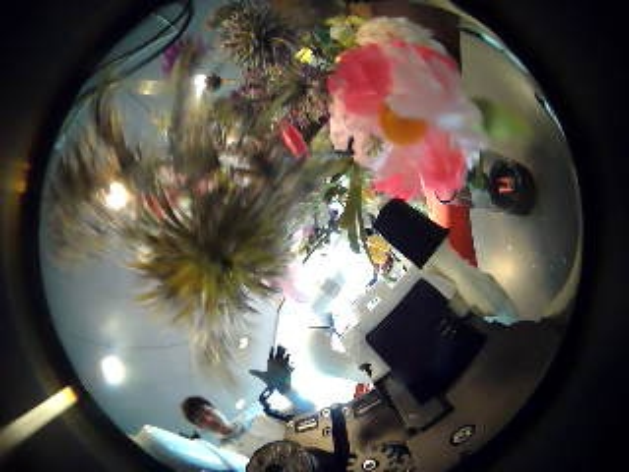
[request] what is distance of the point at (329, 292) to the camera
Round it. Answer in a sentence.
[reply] The point at (329, 292) lies at roughly 44 centimetres from the camera.
